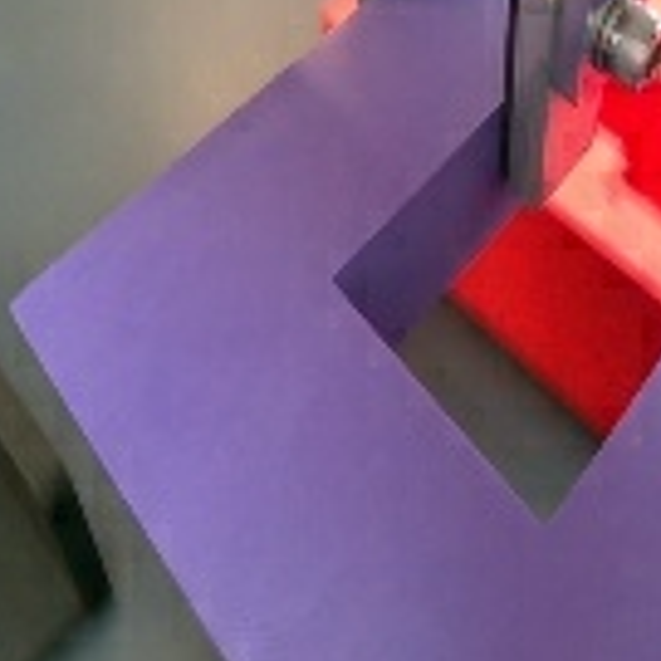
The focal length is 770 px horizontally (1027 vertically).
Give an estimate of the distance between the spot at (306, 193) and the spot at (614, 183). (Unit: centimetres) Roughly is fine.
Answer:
12 cm.
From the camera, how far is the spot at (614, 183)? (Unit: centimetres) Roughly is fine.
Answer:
21 cm.
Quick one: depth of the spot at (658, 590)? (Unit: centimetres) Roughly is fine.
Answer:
10 cm.
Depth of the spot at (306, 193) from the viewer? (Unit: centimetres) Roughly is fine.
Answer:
13 cm.
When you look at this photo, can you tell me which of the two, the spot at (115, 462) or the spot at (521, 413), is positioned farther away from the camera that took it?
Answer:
The spot at (521, 413).
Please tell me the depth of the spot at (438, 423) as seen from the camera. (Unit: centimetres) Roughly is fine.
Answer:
11 cm.
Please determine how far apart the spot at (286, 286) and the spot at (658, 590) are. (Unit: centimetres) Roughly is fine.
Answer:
6 cm.
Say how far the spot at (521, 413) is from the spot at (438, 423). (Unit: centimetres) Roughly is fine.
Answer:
13 cm.
